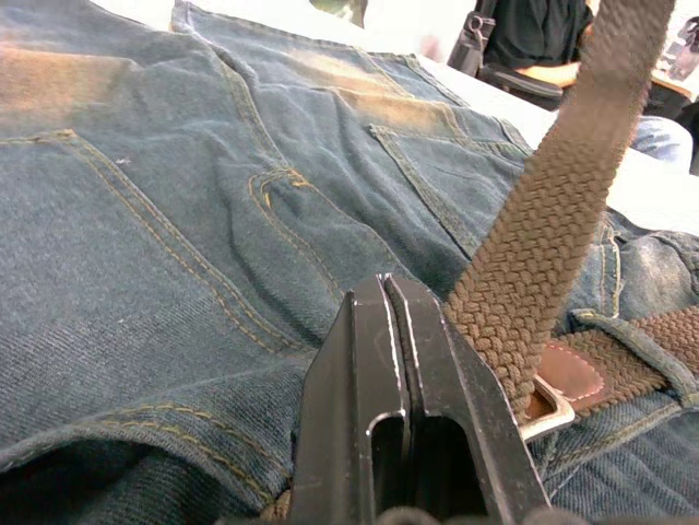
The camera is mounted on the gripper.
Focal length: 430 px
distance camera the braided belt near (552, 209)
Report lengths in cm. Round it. Roughly 12 centimetres from the viewpoint.
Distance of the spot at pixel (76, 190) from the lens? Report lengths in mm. Depth: 177 millimetres.
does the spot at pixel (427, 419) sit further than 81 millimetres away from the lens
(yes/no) No
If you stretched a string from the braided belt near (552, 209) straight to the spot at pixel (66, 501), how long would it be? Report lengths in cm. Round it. I get 13 centimetres.
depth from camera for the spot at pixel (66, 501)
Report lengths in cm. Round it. It's 8 centimetres away.
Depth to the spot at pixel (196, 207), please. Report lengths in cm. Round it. 19 centimetres, roughly.
